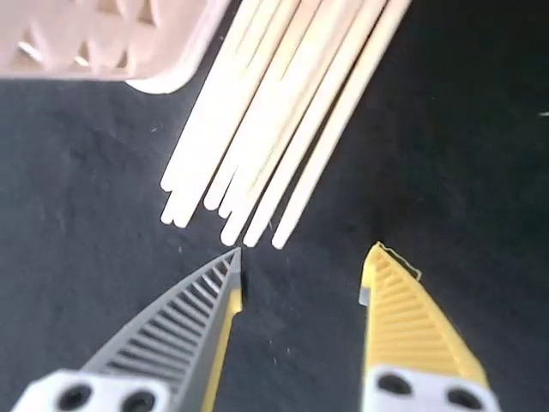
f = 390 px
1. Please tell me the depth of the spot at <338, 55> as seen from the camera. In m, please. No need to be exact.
It's roughly 0.12 m from the lens.
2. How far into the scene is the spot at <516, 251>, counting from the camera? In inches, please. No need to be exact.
Maybe 5 in.
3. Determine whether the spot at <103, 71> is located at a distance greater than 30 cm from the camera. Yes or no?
no
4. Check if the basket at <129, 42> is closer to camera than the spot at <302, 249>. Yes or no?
yes
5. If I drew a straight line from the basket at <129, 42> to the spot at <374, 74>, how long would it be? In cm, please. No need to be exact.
It comes to 7 cm.
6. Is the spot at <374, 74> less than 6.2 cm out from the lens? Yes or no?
no
